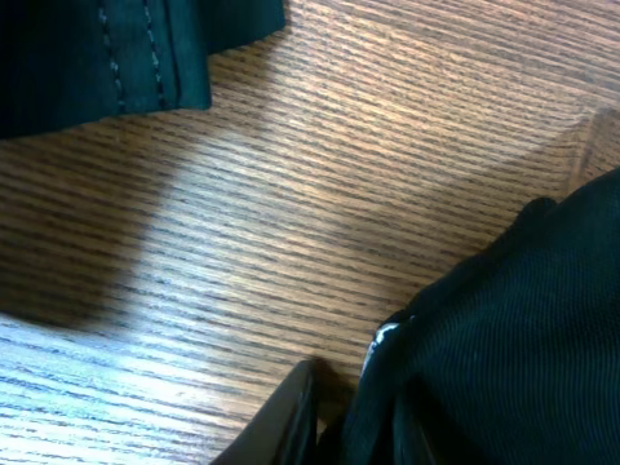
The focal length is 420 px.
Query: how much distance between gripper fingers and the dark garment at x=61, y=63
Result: Approximately 81 mm.
